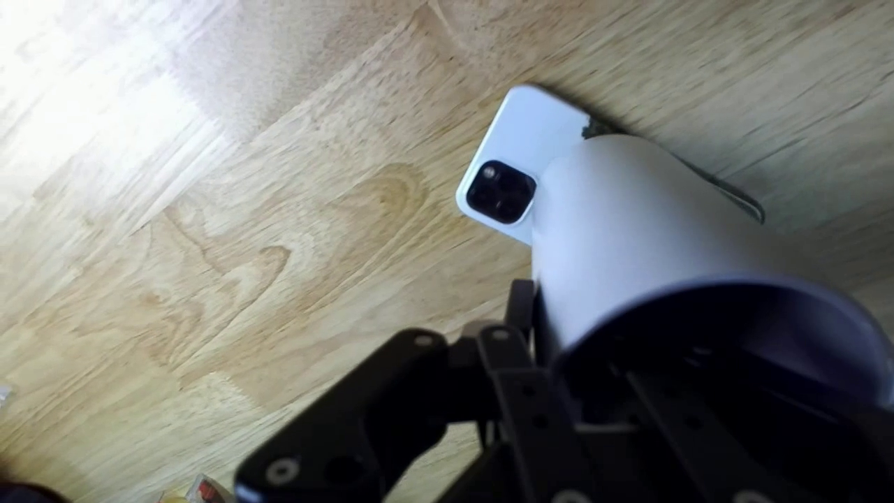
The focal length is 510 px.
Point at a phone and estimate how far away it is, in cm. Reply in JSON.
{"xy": [538, 124], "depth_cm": 24.7}
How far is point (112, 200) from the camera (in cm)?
30.0
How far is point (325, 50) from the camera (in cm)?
24.9
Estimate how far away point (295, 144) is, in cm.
27.3
